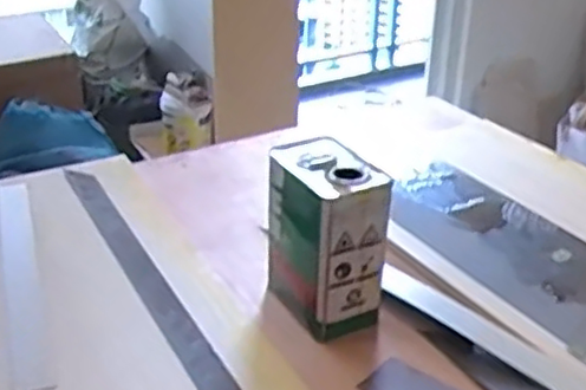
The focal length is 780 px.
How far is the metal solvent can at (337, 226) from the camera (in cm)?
107.7
